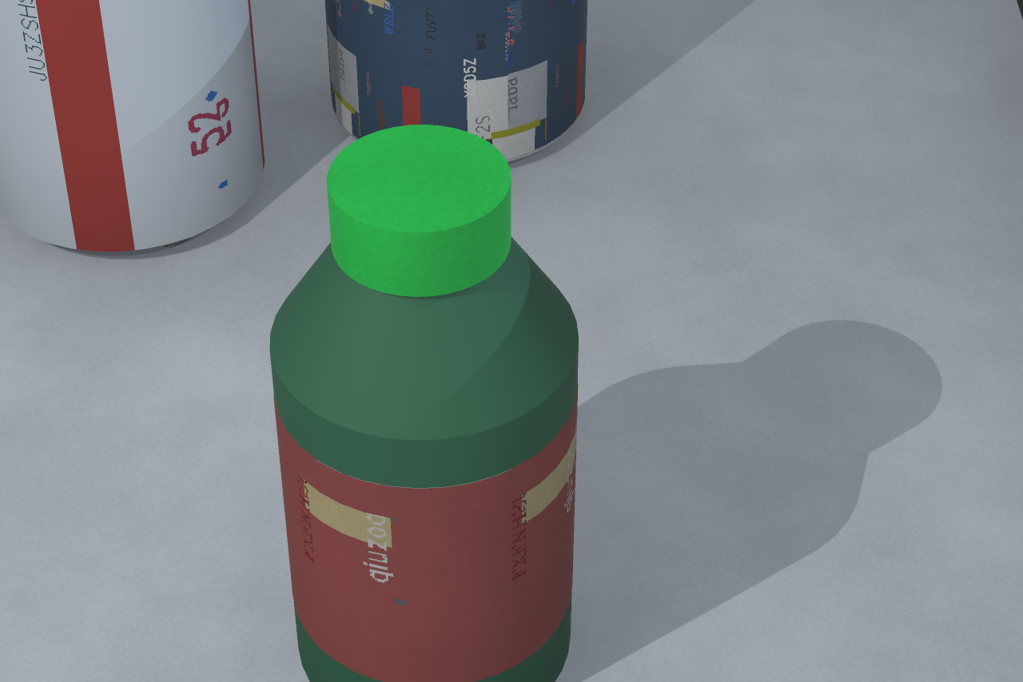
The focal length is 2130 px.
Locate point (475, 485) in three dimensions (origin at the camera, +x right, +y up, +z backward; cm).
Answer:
(-0.6, -2.4, -35.6)

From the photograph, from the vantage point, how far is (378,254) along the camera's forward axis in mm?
339

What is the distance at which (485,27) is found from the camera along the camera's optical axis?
0.504 meters

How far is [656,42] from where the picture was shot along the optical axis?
581 mm

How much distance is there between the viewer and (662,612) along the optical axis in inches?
16.58

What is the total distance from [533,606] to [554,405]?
46 millimetres

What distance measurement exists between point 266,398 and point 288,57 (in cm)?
13.9

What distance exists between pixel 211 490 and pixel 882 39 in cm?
24.2

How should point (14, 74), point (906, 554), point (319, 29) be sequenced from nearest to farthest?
1. point (906, 554)
2. point (14, 74)
3. point (319, 29)

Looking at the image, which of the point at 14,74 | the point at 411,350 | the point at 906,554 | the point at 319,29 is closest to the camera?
the point at 411,350

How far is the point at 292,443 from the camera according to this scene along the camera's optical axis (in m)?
0.365

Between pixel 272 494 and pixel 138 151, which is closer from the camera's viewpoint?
pixel 272 494

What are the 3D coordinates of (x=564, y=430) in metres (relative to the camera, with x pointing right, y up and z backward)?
(0.009, -0.015, -0.367)

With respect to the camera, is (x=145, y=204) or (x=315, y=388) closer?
(x=315, y=388)

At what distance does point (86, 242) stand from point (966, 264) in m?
0.208

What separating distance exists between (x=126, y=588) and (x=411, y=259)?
0.407 ft

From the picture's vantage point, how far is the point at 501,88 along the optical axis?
0.516 metres

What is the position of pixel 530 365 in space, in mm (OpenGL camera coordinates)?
(3, -4, -353)

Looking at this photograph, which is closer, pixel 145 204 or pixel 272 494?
pixel 272 494

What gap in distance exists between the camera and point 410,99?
1.700ft

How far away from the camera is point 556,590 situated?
1.281 ft

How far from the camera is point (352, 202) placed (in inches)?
13.41

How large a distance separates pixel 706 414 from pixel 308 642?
11.3 centimetres
